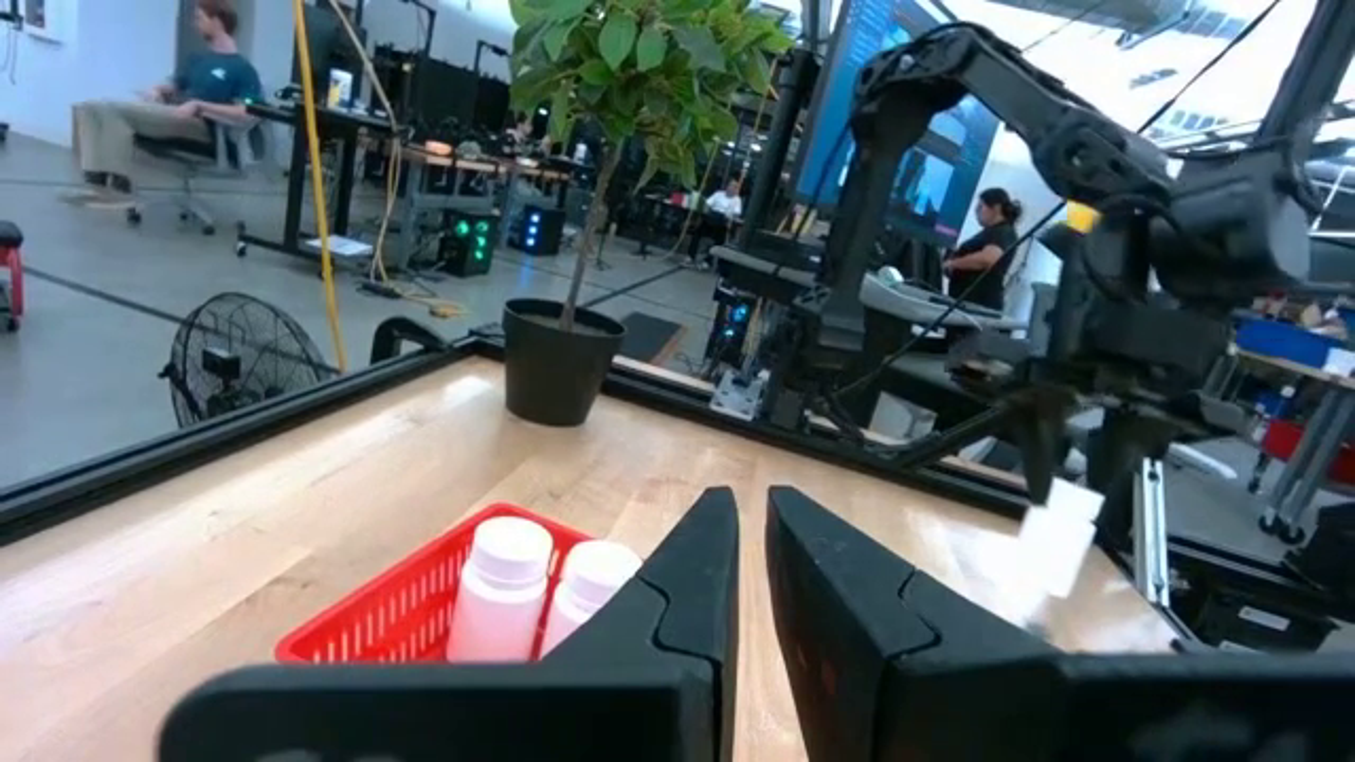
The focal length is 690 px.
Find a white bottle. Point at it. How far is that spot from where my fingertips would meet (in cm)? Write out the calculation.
Where the fingertips would meet: at (747, 509), depth: about 11.0 cm
White bottle: at (500, 593), depth: about 29.6 cm
Forward = object depth - fingertip depth = 29.6 - 11.0 = 18.6 cm
Right of the fingertips: about -8.9 cm
Down from the fingertips: about 7.0 cm
Straight-line distance = sqrt(forward^2 + right^2 + down^2) = sqrt(18.6^2 + (-8.9)^2 + 7.0^2) = 21.8 cm
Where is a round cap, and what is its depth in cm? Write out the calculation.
Pixel: (511, 549)
Edge pixels: (472, 543), (549, 560)
Size in pixels = sqrt((549 - 472)^2 + (560 - 543)^2) = 79 px
Real size: about 3.4 cm
Depth = focal length * real size / size in pixels = 690 * 3.4 / 79 = 29.7 cm
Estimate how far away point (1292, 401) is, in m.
3.594
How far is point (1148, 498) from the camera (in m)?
0.682
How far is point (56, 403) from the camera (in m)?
2.127
